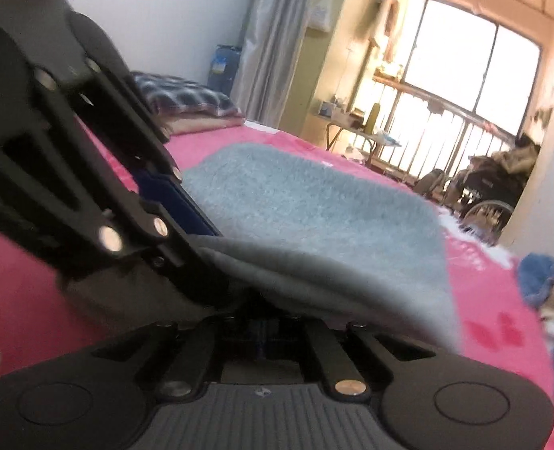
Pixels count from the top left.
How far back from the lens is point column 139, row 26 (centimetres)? From where the picture was taken, point column 139, row 26 is about 107.6 centimetres away.
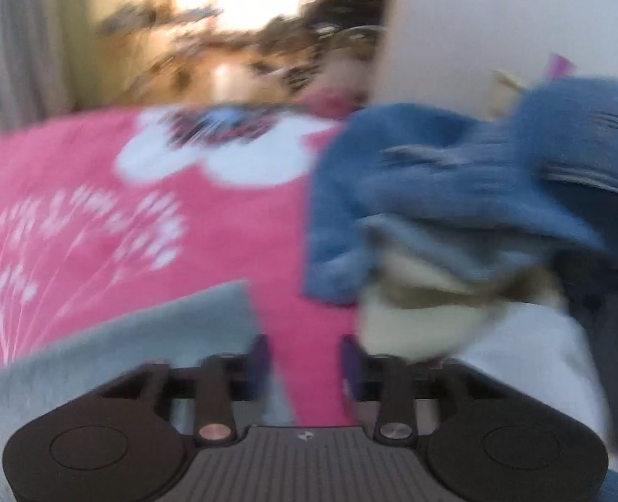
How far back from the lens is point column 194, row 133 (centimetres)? From where the picture was taken, point column 194, row 133 is about 26.5 centimetres away.
